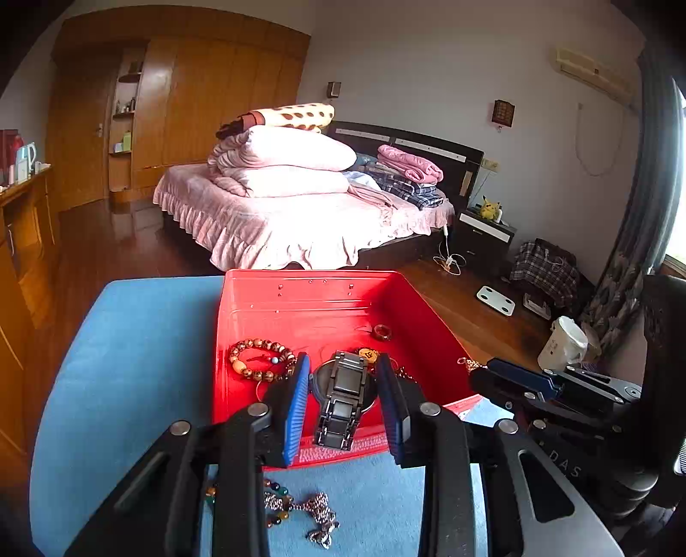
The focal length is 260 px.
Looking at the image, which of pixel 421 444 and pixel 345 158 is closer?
pixel 421 444

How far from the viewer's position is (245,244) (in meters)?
0.926

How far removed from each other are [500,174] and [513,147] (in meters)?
0.309

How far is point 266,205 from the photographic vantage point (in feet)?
3.111

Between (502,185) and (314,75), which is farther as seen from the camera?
(314,75)

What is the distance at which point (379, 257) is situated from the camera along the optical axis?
1479mm

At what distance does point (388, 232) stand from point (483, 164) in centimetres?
144.9

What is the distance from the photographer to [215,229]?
1.049 m

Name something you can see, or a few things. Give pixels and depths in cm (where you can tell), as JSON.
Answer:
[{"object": "bed", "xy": [300, 206], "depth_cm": 105.9}, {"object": "brown ring", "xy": [382, 332]}, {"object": "brown bead bracelet", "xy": [257, 360]}, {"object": "silver chain", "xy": [320, 514]}, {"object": "blue cloth", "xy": [142, 364], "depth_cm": 23.2}, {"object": "multicoloured bead bracelet", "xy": [279, 506]}]

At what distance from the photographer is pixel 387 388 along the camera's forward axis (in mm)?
88

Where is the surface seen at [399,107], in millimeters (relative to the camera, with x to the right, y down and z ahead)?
(612, -1993, 2294)

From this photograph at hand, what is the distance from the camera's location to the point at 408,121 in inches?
90.39

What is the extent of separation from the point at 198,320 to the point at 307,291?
15.9 cm

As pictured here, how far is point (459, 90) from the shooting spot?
1827mm

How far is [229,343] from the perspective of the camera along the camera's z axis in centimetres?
28.6

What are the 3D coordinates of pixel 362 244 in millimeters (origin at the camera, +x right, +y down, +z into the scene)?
(98, -239, 1296)

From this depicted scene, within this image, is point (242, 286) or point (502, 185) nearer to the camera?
point (242, 286)

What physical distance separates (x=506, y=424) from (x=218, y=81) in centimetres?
374.0
